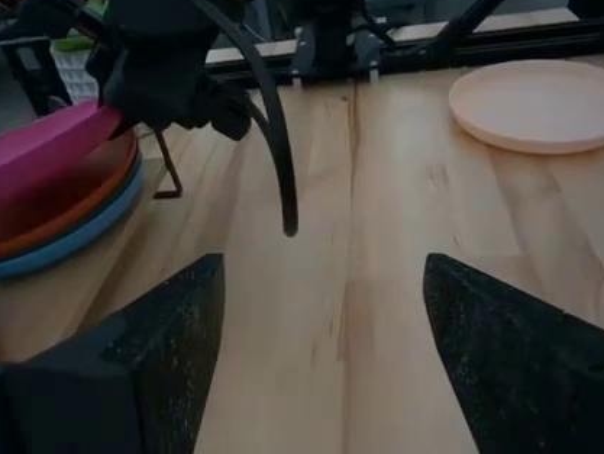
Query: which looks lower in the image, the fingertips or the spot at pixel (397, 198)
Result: the fingertips
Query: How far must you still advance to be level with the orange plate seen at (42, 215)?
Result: ~9.0 in
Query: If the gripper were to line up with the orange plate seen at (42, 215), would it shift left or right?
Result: left
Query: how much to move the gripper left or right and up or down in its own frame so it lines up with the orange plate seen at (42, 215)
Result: left 7.8 in, then down 3.0 in
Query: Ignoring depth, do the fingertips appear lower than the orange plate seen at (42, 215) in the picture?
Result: yes
